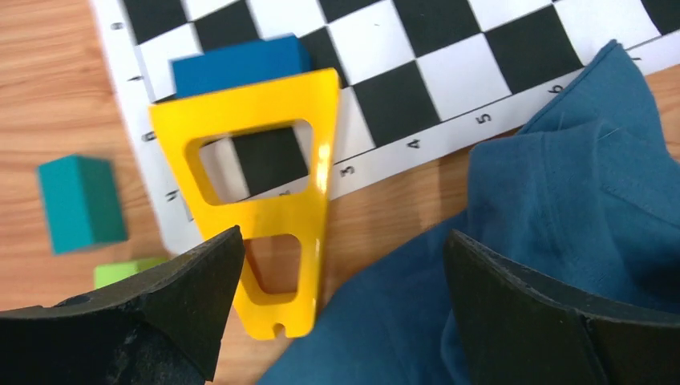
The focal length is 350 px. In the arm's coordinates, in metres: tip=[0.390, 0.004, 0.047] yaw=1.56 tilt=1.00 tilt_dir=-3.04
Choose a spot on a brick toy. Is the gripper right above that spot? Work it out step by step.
Brick toy: pixel (86, 224)
Spot straight below the gripper: (354, 235)
Gap right in the picture: about -0.139 m
Gap up in the picture: about 0.002 m
Picture right, in the arm's axes = (cos(yaw), sin(yaw)) = (cos(1.56), sin(1.56)) = (0.011, 1.000)
Picture up, in the arm's axes = (-sin(yaw), cos(yaw)) = (-1.000, 0.011)
Move = gap right * picture right + gap up * picture up = -0.139 * (0.011, 1.000) + 0.002 * (-1.000, 0.011) = (-0.004, -0.139) m
New position = tip + move = (0.390, 0.004) + (-0.004, -0.139) = (0.386, -0.135) m
Length of the move = sqrt((-0.004)^2 + (-0.139)^2) = 0.139 m
Lined up (within 0.02 m)? 0.139 >= 0.02, so no
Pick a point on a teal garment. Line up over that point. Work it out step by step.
Teal garment: pixel (572, 210)
Spot straight below the gripper: (354, 235)
Gap right in the picture: about 0.090 m
Gap up in the picture: about 0.011 m
Picture right, in the arm's axes = (cos(yaw), sin(yaw)) = (cos(1.56), sin(1.56)) = (0.011, 1.000)
Picture up, in the arm's axes = (-sin(yaw), cos(yaw)) = (-1.000, 0.011)
Move = gap right * picture right + gap up * picture up = 0.090 * (0.011, 1.000) + 0.011 * (-1.000, 0.011) = (-0.010, 0.090) m
New position = tip + move = (0.390, 0.004) + (-0.010, 0.090) = (0.380, 0.094) m
Length of the move = sqrt((-0.010)^2 + 0.090^2) = 0.091 m
Already lined up (within 0.02 m)? 0.091 >= 0.02, so no
